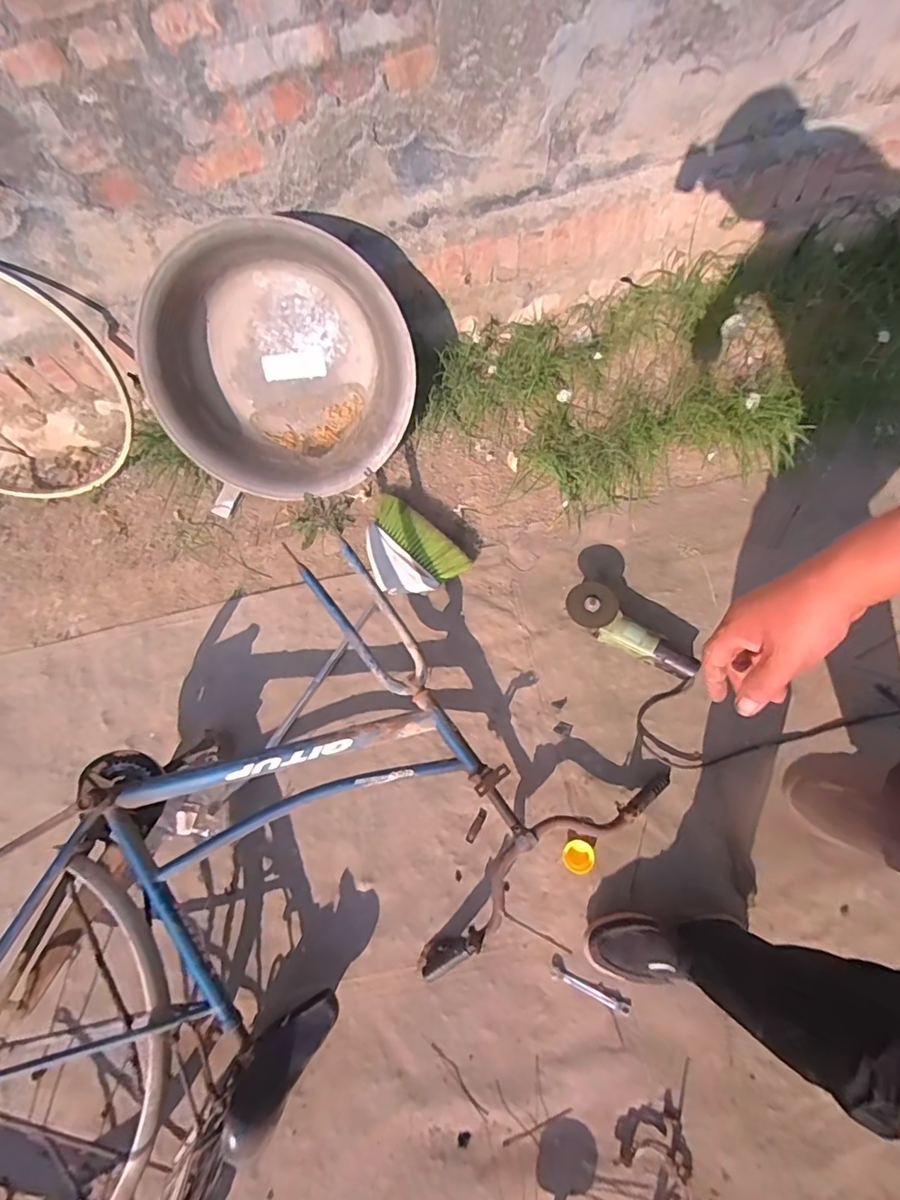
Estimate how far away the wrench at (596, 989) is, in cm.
92.6
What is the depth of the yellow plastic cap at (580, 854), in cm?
101.9
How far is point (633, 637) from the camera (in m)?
1.071
